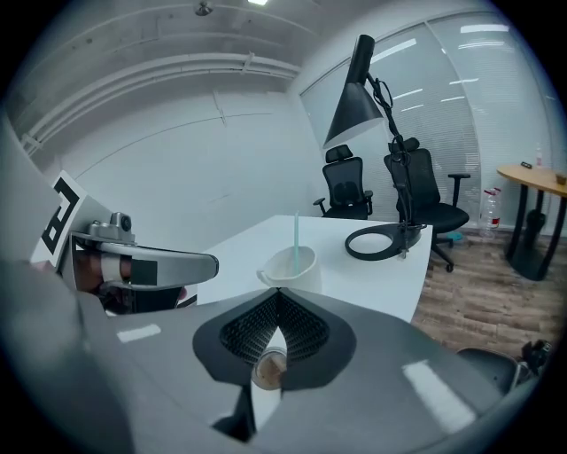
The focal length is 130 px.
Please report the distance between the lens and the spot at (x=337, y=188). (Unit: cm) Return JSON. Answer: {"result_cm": 156.8}
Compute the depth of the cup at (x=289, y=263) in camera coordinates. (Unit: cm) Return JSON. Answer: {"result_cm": 28.0}
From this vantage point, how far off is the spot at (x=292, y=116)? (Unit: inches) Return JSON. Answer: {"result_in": 78.9}
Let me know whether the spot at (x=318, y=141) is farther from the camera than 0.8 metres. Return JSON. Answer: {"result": true}
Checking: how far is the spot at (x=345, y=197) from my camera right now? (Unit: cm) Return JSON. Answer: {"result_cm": 155.0}
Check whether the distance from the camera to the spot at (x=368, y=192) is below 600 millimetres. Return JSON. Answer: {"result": false}
